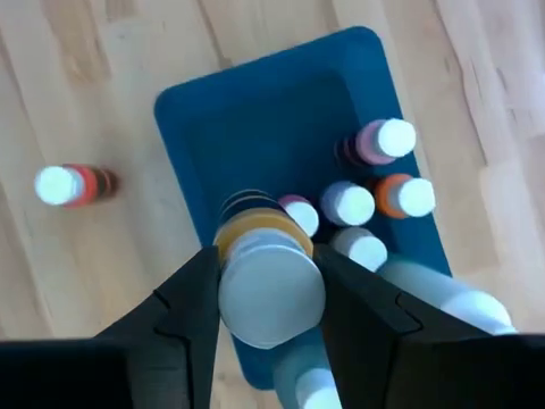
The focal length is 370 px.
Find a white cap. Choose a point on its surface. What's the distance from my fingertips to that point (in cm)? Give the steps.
Where the fingertips would meet: at (274, 265), depth ≈ 10.9 cm
White cap: at (57, 182), depth ≈ 25.4 cm
Forward = object depth − fingertip depth = 25.4 − 10.9 = 14.5 cm
Right of the fingertips ≈ -13.6 cm
Down from the fingertips ≈ -3.2 cm
Distance = √(forward² + right² + down²) = √(14.5² + (-13.6)² + (-3.2)²) = 20.1 cm
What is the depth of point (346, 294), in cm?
8.0
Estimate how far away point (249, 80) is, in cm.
31.1
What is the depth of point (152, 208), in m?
0.355
